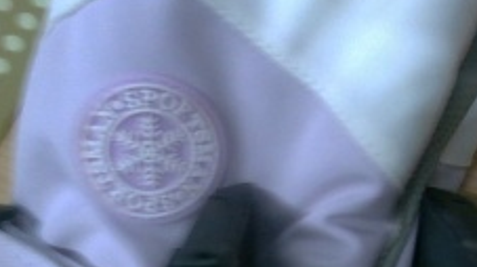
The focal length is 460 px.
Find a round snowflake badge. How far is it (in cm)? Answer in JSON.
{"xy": [150, 152], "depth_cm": 10.0}
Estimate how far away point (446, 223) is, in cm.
8.1
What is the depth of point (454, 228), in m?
0.079
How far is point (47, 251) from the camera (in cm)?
10.6
